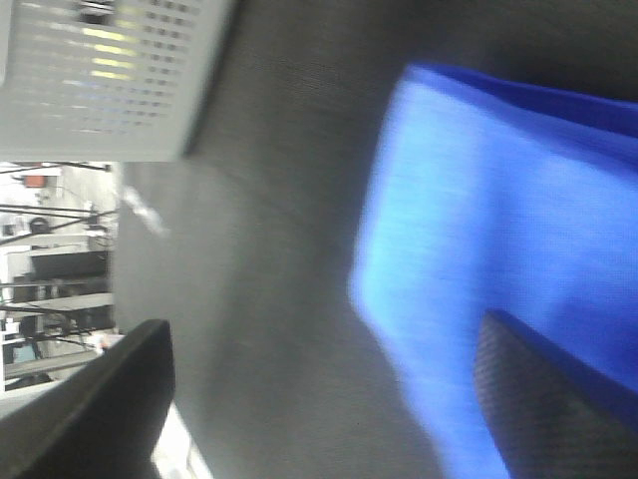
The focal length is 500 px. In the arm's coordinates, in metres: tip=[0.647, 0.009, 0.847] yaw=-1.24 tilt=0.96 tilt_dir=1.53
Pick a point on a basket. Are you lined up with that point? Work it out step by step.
Basket: pixel (111, 70)
Where the gripper would land if lowered straight down: (540, 298)
Error right in the picture ≈ -0.265 m
Error up in the picture ≈ 0.119 m
Picture right, in the arm's axes = (cos(yaw), sin(yaw)) = (cos(-1.24), sin(-1.24)) = (0.325, -0.946)
Picture up, in the arm's axes = (-sin(yaw), cos(yaw)) = (0.946, 0.325)
Move = error right × picture right + error up × picture up = -0.265 × (0.325, -0.946) + 0.119 × (0.946, 0.325) = (0.026, 0.289) m
Goal = tip + move = (0.647, 0.009) + (0.026, 0.289) = (0.673, 0.298) m
Distance to move = √(0.026² + 0.289²) = 0.290 m
Lined up (within 0.02 m)? 0.290 ≥ 0.02, so no
